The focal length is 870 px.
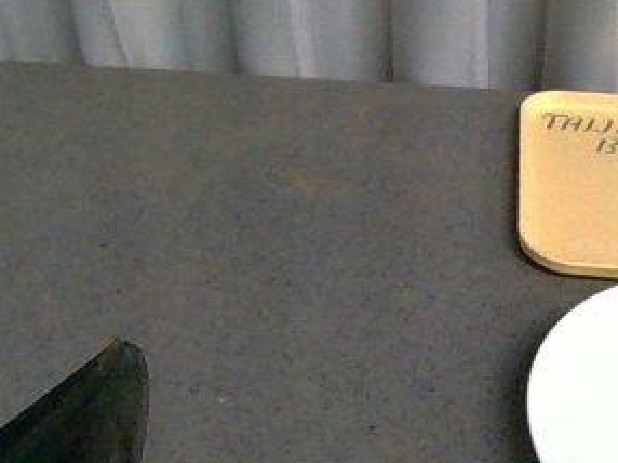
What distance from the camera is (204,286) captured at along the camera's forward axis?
51.5 centimetres

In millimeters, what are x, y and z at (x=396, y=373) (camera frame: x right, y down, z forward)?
(45, 72, 442)

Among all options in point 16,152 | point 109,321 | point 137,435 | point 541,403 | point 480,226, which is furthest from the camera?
point 16,152

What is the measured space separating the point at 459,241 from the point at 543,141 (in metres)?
0.15

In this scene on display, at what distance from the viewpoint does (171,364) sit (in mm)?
459

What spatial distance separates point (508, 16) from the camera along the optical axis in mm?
686

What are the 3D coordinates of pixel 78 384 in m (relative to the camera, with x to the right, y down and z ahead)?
(-0.023, 0.016, 0.093)

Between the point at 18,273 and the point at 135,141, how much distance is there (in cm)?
17.0

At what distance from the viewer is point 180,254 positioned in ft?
1.78

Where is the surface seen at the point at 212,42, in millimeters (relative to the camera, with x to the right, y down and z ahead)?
(-82, -164, 756)

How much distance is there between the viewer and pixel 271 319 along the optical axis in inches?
19.12

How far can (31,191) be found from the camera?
2.025ft

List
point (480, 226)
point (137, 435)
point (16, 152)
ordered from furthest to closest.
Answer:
1. point (16, 152)
2. point (480, 226)
3. point (137, 435)

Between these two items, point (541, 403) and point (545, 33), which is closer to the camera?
point (541, 403)

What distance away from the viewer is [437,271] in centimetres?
51.2

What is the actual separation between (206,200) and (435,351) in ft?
0.70

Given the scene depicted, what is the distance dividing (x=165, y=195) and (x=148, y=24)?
203mm

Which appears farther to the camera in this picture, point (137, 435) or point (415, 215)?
point (415, 215)

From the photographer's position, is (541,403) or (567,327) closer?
(541,403)

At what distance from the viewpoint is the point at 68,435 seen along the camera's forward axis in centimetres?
8.5

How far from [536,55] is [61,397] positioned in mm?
678

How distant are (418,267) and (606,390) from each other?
0.483 ft

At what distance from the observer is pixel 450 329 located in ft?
1.53
